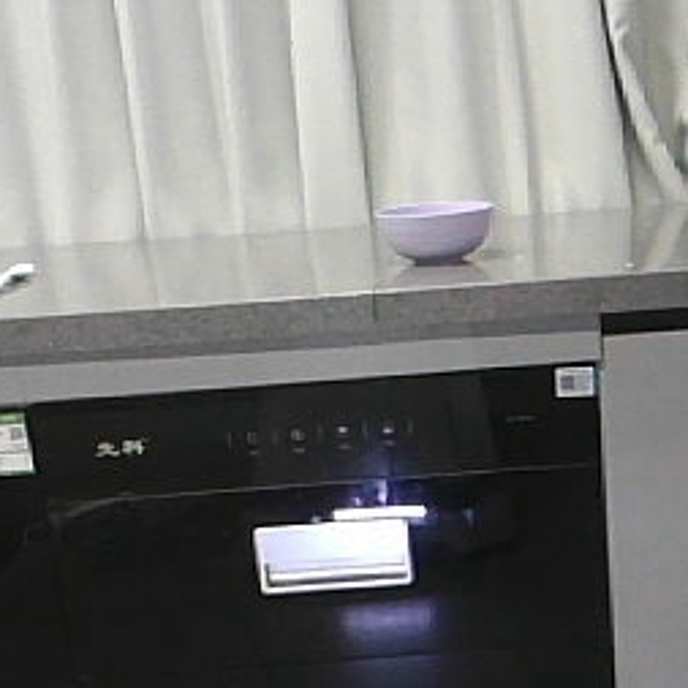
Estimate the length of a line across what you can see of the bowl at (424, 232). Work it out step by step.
Real size ≈ 11.3 cm
Edge pixels: (384, 232), (488, 232)
Apparent size = 488 − 384 = 104 px
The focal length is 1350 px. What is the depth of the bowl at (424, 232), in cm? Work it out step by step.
Depth = focal length × real size ÷ apparent size = 1350 × 11.3 ÷ 104 = 146.7 cm
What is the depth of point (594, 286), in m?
1.35
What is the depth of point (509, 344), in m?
1.38
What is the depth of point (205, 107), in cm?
192.0
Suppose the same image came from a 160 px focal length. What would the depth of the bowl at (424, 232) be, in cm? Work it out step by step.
Depth = focal length × real size ÷ apparent size = 160 × 11.3 ÷ 104 = 17.4 cm
